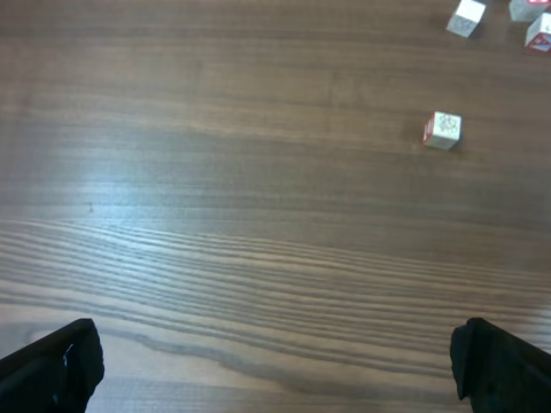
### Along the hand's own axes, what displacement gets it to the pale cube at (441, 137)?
It's 6.9 inches right, 1.5 inches down and 13.1 inches forward in the gripper's frame.

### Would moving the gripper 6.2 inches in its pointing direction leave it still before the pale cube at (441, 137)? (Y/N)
Y.

